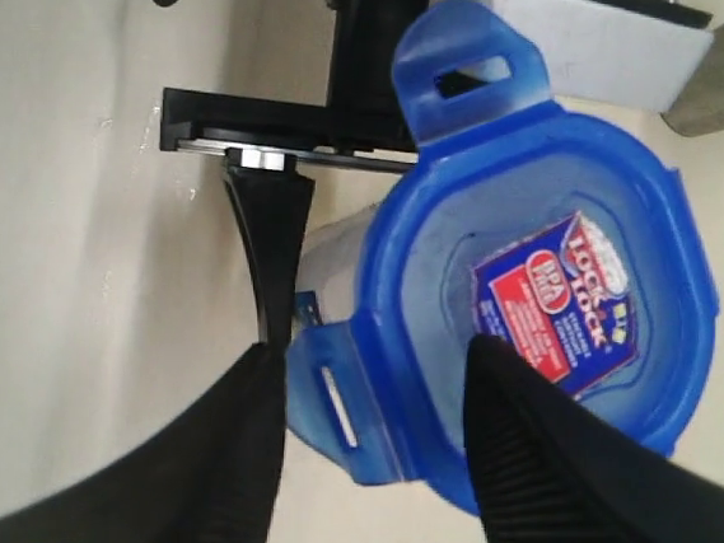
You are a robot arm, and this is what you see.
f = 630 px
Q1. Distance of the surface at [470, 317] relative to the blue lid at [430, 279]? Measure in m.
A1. 0.012m

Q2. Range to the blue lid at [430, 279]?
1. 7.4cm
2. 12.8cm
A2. 2. 12.8cm

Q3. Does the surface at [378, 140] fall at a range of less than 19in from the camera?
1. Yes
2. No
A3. 1. Yes

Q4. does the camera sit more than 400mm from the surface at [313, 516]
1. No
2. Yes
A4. 1. No

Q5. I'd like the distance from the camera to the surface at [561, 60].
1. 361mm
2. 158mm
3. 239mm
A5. 2. 158mm

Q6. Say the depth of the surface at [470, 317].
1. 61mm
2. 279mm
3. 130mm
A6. 3. 130mm

